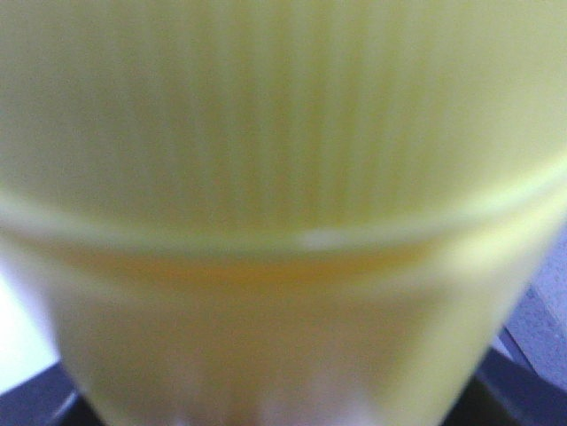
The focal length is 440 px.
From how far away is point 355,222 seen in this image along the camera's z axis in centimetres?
10.0

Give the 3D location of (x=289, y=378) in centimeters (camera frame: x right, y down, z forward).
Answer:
(0.1, 3.0, 7.5)

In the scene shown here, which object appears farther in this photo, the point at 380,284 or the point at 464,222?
the point at 464,222

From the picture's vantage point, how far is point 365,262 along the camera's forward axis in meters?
0.091

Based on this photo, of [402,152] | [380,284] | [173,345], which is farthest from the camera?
[402,152]

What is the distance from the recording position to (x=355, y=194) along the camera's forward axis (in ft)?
0.327

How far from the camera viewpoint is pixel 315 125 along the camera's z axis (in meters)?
0.095

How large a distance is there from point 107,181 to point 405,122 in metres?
0.070

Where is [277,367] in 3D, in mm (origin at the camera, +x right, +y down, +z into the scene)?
(-1, 29, 78)

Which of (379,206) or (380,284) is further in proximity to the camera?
(379,206)

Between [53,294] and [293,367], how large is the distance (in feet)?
0.146

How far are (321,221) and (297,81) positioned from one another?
0.031 metres

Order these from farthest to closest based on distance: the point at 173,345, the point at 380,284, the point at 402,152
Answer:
the point at 402,152
the point at 380,284
the point at 173,345

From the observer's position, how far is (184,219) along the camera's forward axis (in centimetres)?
9.7

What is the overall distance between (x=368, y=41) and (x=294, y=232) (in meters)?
0.044

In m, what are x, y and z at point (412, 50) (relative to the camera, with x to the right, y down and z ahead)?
(0.029, -0.034, 0.098)

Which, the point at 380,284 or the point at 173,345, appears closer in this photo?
the point at 173,345

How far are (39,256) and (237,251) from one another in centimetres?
4.2

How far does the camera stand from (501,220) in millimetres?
132

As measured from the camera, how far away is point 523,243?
0.146m

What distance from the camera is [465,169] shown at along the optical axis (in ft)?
0.377

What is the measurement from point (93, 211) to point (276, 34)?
5.7 centimetres

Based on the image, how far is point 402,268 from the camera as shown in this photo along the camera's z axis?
0.095m
